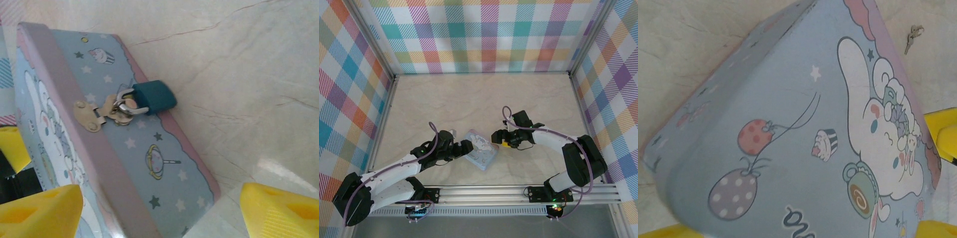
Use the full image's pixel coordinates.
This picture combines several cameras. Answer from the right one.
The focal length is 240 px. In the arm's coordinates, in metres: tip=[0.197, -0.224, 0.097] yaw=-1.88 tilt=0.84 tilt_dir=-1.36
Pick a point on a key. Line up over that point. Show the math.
Key: at (911, 38)
Spot straight below the gripper: (800, 229)
Error right in the picture ~ 0.244 m
Error up in the picture ~ 0.153 m
Picture right, in the arm's axes = (cos(yaw), sin(yaw)) = (cos(-1.88), sin(-1.88)) = (-0.304, -0.953)
Picture up, in the arm's axes = (-sin(yaw), cos(yaw)) = (0.953, -0.304)
Move = error right * picture right + error up * picture up = 0.244 * (-0.304, -0.953) + 0.153 * (0.953, -0.304) = (0.072, -0.279) m
Target = tip + move = (0.197, -0.224) + (0.072, -0.279) = (0.269, -0.503) m
Distance to move = sqrt(0.072**2 + (-0.279)**2) = 0.288 m
Already lined up (within 0.02 m)? 0.288 >= 0.02, so no
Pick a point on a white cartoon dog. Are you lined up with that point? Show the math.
White cartoon dog: at (882, 137)
Spot straight below the gripper: (800, 229)
Error right in the picture ~ 0.061 m
Error up in the picture ~ 0.036 m
Picture right, in the arm's axes = (cos(yaw), sin(yaw)) = (cos(-1.88), sin(-1.88)) = (-0.304, -0.953)
Picture up, in the arm's axes = (-sin(yaw), cos(yaw)) = (0.953, -0.304)
Move = error right * picture right + error up * picture up = 0.061 * (-0.304, -0.953) + 0.036 * (0.953, -0.304) = (0.016, -0.069) m
Target = tip + move = (0.197, -0.224) + (0.016, -0.069) = (0.213, -0.293) m
Distance to move = sqrt(0.016**2 + (-0.069)**2) = 0.071 m
Lined up (within 0.02 m)? 0.071 >= 0.02, so no
